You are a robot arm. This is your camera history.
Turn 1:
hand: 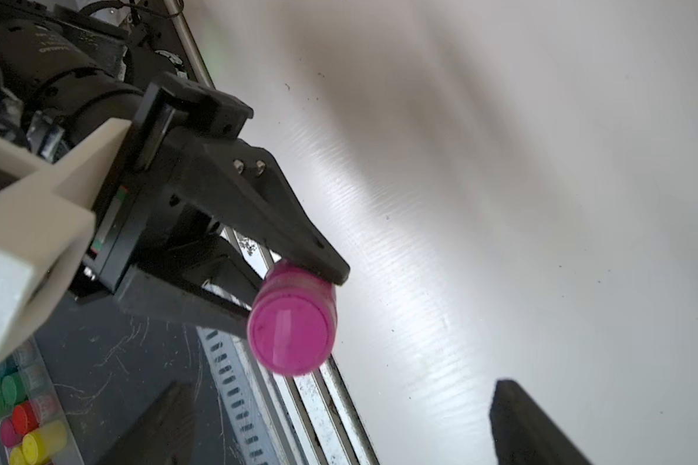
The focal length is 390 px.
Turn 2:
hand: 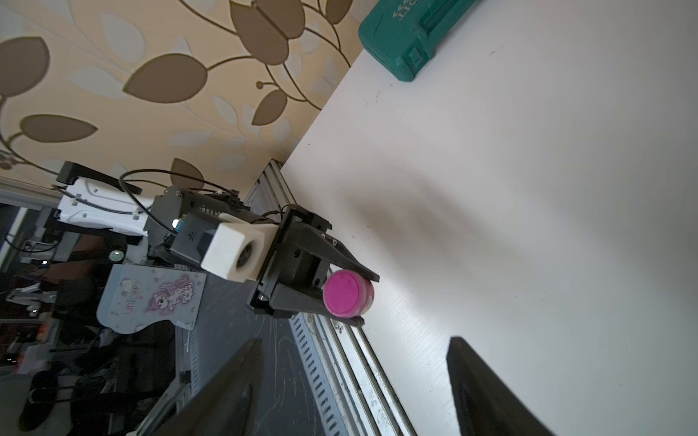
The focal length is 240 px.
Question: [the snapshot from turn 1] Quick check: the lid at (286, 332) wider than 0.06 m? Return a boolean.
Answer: False

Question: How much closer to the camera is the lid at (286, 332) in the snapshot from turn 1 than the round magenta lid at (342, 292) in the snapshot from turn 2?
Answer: 0.041 m

